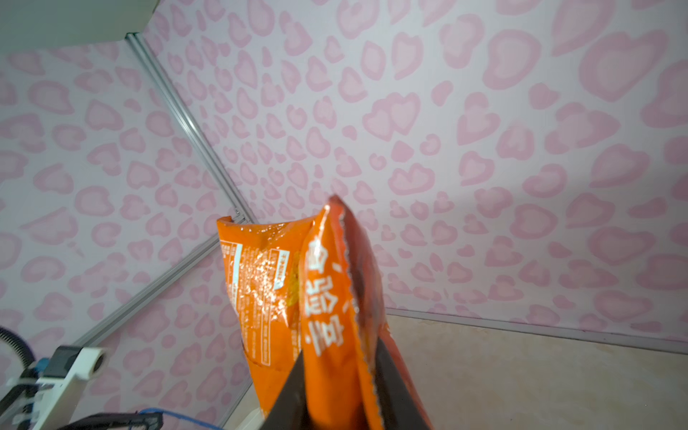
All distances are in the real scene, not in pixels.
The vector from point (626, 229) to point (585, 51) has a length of 11 inches.
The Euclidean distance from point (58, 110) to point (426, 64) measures 32 inches.
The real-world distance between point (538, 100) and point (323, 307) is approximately 18 inches.
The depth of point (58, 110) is 22 inches.
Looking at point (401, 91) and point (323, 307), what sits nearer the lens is point (323, 307).
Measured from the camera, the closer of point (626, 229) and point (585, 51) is point (585, 51).
